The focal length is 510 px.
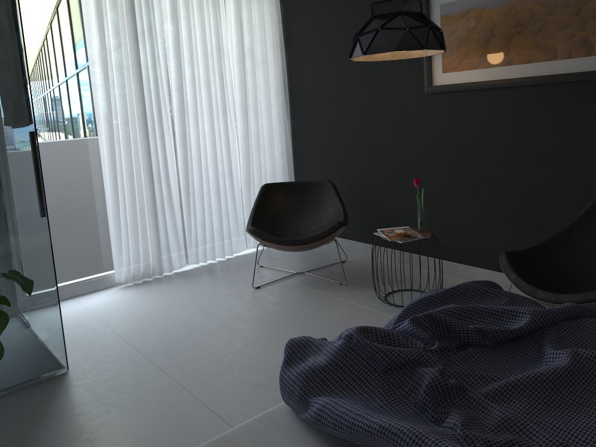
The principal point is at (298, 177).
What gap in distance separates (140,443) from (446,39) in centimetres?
300

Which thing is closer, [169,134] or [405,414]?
[405,414]

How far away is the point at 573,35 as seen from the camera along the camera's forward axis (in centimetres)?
291

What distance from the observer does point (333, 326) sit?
3.05 metres

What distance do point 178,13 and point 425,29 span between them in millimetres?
2184

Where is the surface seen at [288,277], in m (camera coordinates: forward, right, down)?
(3.99, -0.07, 0.77)

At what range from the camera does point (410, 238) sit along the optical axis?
3180 millimetres

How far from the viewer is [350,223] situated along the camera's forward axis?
4.54 m

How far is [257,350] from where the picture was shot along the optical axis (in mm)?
2811

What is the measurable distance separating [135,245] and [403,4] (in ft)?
8.79

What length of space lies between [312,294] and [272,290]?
319 millimetres

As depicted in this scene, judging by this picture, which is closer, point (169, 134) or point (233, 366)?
point (233, 366)

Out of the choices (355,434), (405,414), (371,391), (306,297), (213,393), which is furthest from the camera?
(306,297)

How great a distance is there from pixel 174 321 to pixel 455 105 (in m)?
2.38

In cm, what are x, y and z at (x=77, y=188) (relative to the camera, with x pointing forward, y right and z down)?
(390, -167, 8)

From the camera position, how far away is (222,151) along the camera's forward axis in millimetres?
4519

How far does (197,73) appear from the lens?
14.3ft

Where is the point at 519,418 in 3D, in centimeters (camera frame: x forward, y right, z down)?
(121, 52, 56)

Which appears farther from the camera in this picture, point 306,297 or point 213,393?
point 306,297

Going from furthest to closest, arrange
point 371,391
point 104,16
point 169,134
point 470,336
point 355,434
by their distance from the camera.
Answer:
point 169,134
point 104,16
point 470,336
point 371,391
point 355,434

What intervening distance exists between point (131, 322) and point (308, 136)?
2320 millimetres

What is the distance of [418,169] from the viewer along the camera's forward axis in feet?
12.8

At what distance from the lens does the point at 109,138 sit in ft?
12.8
